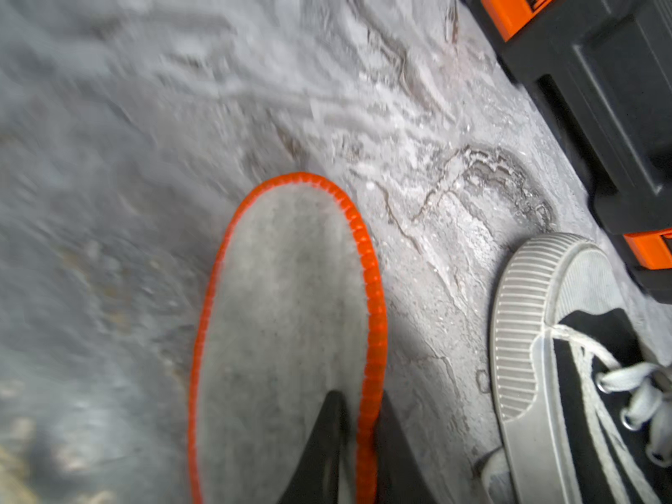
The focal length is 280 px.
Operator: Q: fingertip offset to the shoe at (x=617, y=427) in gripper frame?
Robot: 0.125 m right, 0.047 m down, 0.025 m forward
